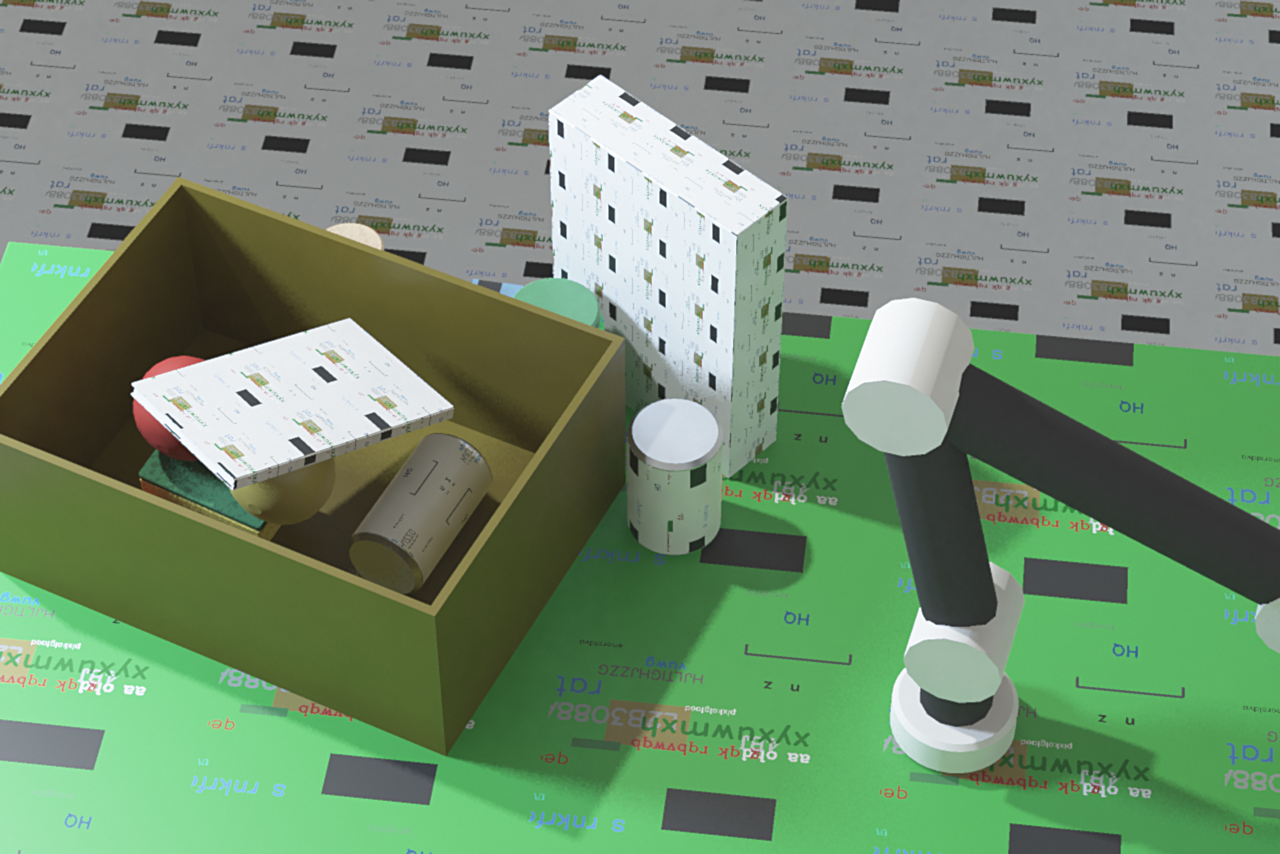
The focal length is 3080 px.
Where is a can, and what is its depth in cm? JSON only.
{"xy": [674, 476], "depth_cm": 234.7}
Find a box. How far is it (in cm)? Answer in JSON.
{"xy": [673, 259], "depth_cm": 235.1}
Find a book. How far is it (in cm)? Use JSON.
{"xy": [291, 403], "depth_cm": 232.2}
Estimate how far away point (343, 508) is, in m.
2.452
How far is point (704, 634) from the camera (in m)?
2.372
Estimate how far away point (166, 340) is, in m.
2.528
